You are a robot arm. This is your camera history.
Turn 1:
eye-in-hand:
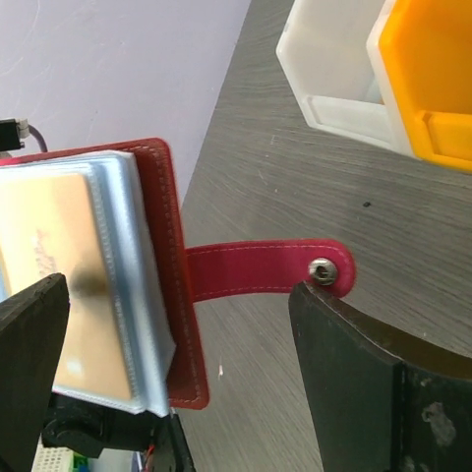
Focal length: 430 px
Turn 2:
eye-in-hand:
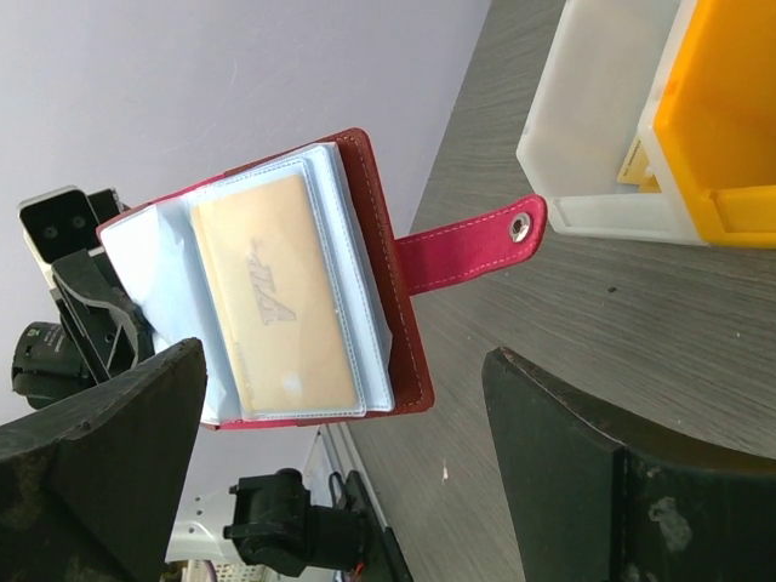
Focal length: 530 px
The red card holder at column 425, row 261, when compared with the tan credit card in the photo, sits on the right.
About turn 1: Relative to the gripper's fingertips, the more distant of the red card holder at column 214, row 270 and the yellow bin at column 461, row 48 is the yellow bin.
